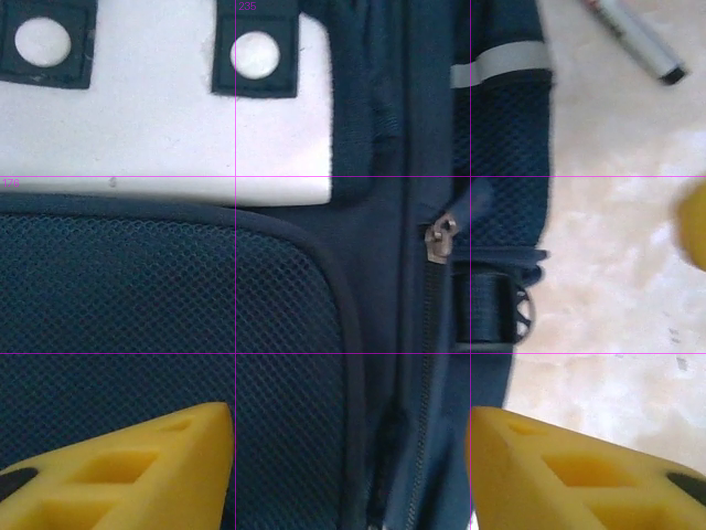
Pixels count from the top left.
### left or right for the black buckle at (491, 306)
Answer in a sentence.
That's right.

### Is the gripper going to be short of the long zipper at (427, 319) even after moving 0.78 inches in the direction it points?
yes

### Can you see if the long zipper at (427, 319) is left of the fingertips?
no

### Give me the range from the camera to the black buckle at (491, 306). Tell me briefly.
6.3 inches.

